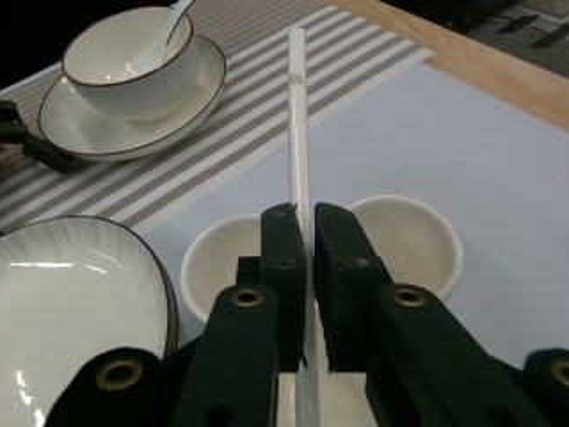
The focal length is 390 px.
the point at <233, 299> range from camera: 7.0 cm
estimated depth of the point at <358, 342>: 7.8 cm
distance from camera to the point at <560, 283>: 23.1 cm
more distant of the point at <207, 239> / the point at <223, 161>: the point at <223, 161>
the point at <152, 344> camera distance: 22.3 cm
